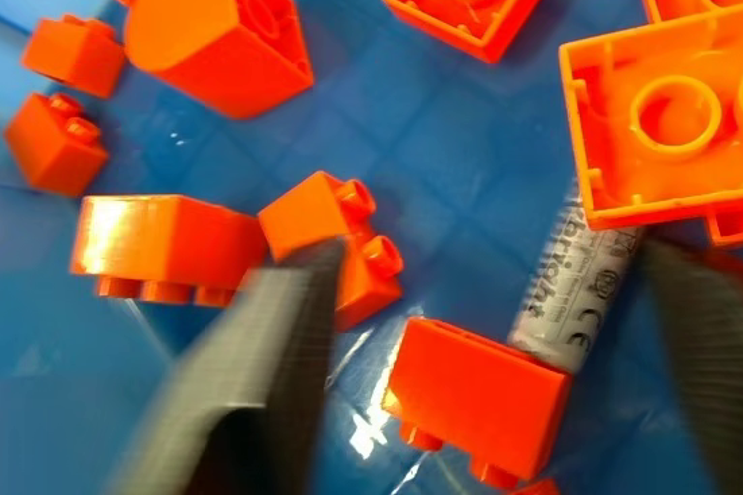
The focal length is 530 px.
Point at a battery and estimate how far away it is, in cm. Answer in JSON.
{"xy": [584, 265], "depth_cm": 10.5}
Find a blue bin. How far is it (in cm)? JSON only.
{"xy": [457, 140], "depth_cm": 13.9}
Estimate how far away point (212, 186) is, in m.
0.174
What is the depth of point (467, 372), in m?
0.104
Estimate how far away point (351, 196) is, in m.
0.132
